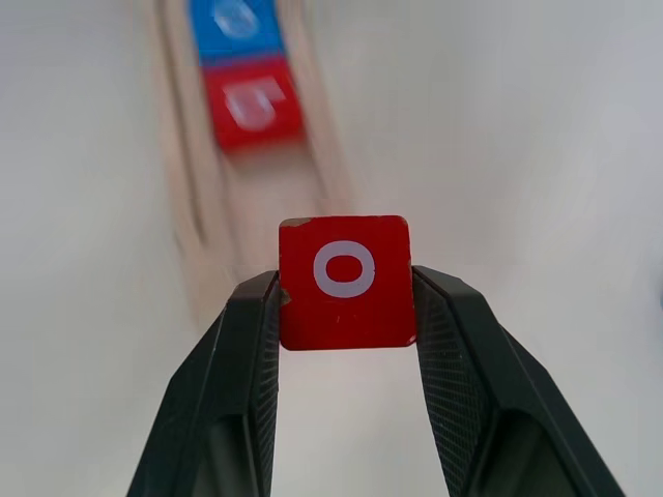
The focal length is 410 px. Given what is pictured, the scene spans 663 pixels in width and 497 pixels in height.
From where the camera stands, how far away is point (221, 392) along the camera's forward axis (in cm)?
6.0

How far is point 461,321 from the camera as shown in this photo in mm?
69

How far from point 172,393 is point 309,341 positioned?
0.037 metres

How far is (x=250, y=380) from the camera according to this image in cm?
6.2

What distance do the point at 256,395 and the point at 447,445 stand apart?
3.8cm

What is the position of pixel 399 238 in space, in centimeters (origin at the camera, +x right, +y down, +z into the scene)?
(1.7, -0.2, 9.6)

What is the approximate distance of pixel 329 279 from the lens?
95mm

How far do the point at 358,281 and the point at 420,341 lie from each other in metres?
0.019

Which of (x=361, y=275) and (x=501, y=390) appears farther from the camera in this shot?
(x=361, y=275)

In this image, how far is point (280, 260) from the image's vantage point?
97 mm

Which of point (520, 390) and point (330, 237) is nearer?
point (520, 390)

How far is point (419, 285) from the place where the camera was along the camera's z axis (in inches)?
3.61

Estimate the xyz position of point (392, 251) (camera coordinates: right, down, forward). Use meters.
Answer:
(0.016, 0.001, 0.096)

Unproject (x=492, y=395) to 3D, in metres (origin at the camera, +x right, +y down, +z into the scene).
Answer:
(0.024, 0.021, 0.059)

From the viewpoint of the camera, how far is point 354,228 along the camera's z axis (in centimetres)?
9.7

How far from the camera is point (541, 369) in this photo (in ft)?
0.212

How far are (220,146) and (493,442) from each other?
13.5 centimetres

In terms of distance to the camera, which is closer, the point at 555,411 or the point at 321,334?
the point at 555,411

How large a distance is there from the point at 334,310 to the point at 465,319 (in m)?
0.033

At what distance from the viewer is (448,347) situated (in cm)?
7.3

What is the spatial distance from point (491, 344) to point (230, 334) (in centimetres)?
4.3
